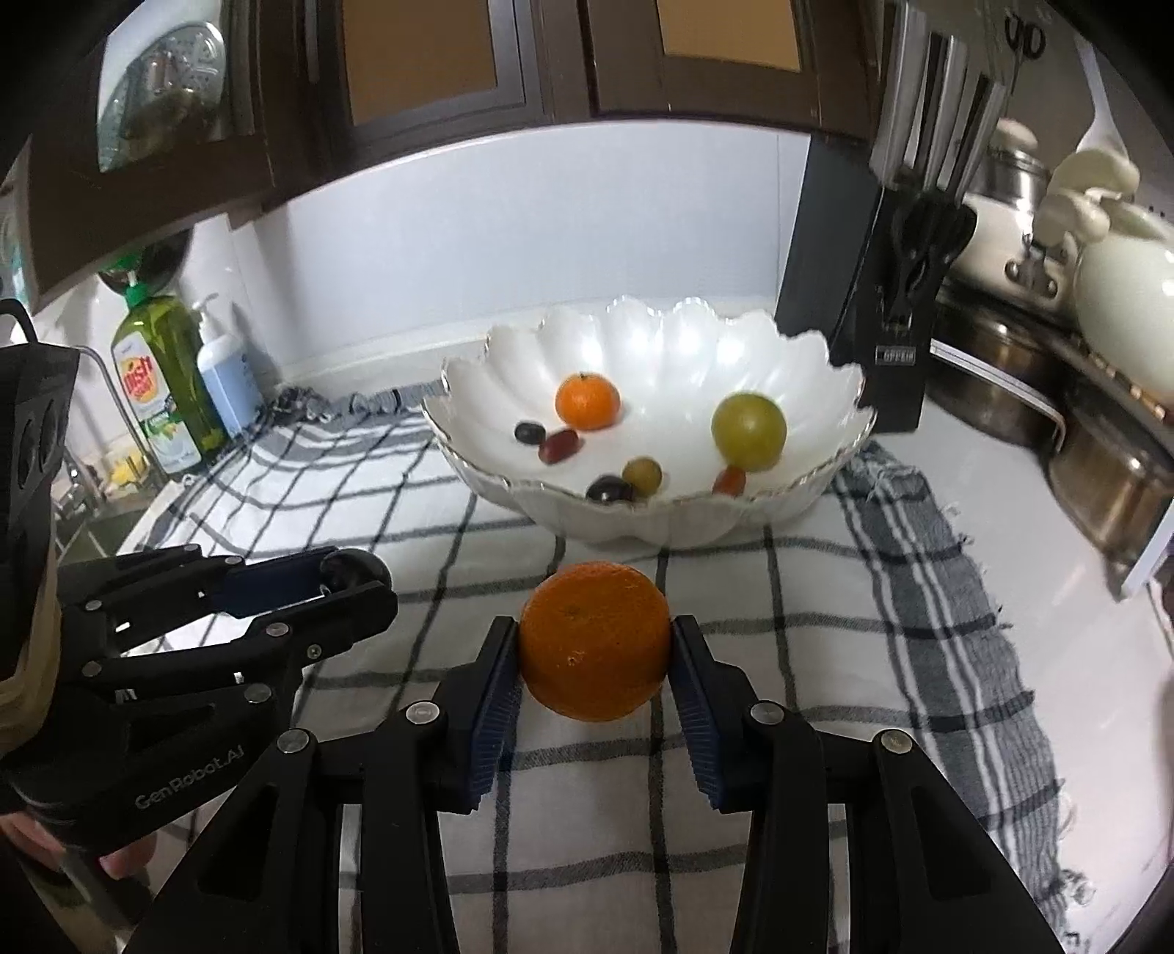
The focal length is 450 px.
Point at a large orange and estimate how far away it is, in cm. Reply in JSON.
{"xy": [593, 634], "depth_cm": 10.8}
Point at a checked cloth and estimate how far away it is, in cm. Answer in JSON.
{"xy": [853, 614], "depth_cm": 19.7}
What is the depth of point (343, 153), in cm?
38.5
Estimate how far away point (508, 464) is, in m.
0.294
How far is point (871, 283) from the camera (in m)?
0.247
